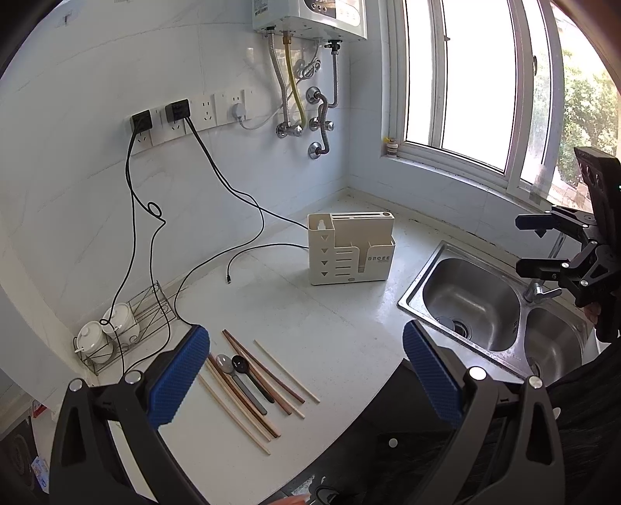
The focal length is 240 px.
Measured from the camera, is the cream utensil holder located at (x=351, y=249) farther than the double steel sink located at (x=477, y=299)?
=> nope
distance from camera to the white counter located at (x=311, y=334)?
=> approximately 20.0 in
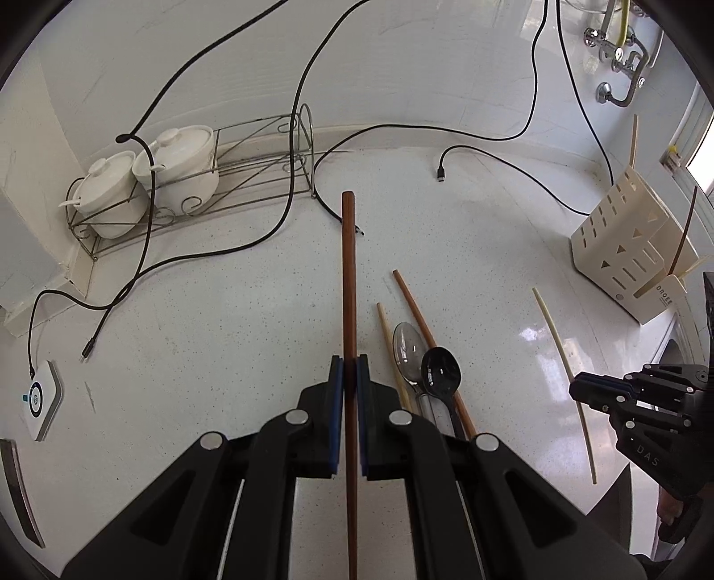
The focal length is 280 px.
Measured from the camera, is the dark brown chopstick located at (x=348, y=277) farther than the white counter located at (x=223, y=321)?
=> nope
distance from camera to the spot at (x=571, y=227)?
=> approximately 13.6 in
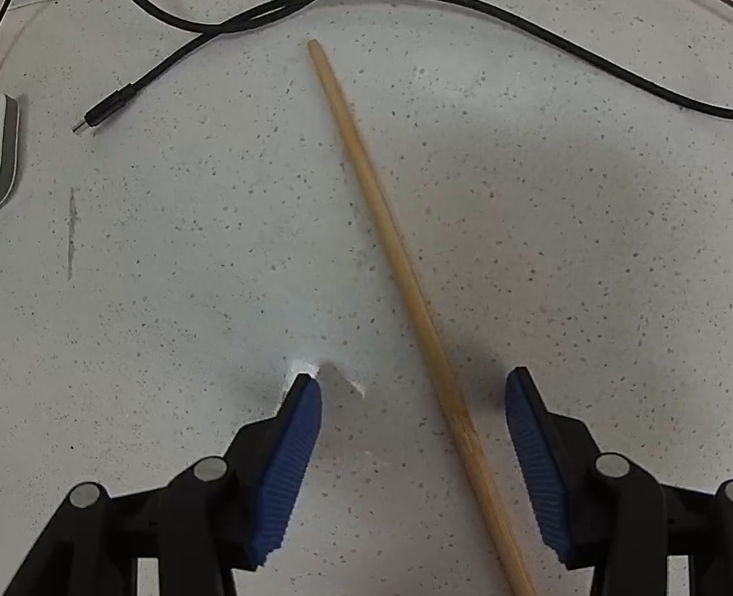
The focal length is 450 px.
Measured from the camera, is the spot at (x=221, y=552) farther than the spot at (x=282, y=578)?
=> nope
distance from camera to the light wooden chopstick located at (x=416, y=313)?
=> approximately 5.1 in
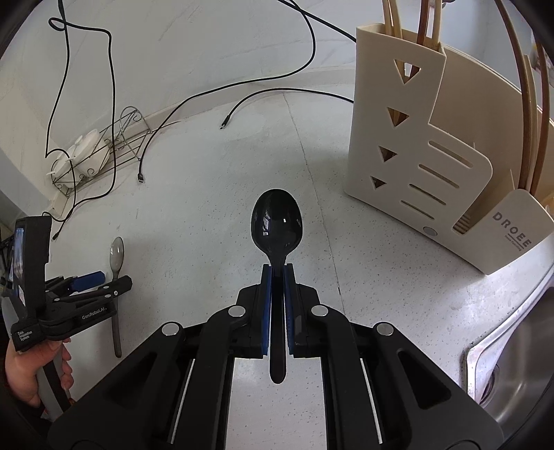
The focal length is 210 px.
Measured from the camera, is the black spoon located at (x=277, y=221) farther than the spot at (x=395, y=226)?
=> nope
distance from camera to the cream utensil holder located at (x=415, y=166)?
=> approximately 5.3 in
